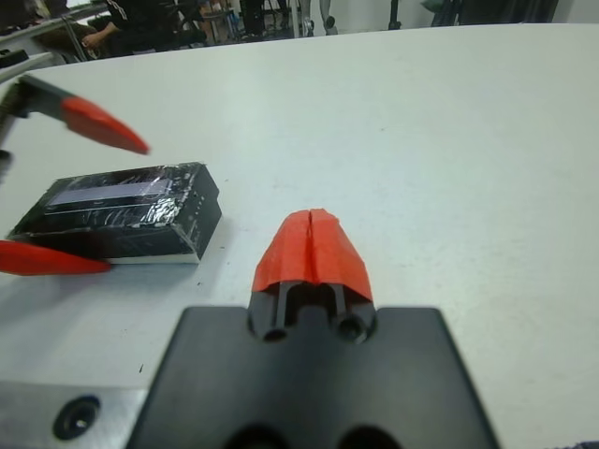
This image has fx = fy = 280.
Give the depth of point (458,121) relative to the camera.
It's 22.1 centimetres away.
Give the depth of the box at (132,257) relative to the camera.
It's 14.9 centimetres away.
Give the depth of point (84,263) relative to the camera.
It's 14.5 centimetres away.
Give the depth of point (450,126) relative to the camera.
It's 21.6 centimetres away.
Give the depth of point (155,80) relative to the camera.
It's 35.6 centimetres away.
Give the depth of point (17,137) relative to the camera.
It's 29.0 centimetres away.
